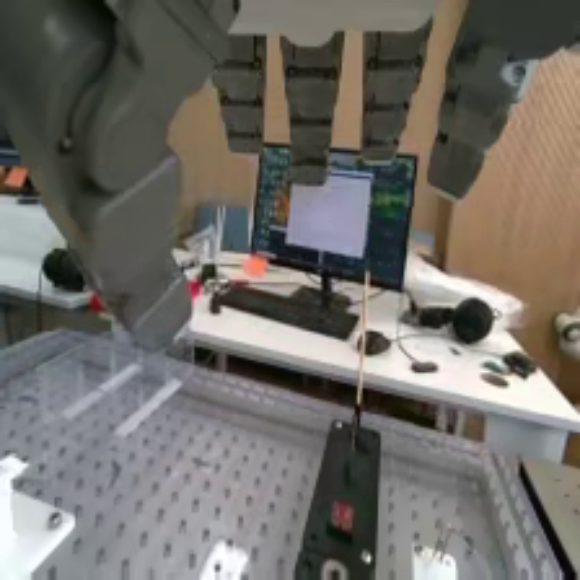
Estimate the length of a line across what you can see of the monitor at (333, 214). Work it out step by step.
True size: about 51.7 cm
Edge pixels: (257, 206), (407, 223)
Apparent size = sqrt((407 - 257)^2 + (223 - 206)^2) = 151 px
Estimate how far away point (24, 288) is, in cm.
106.9
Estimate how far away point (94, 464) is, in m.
0.39
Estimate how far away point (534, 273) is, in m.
2.42
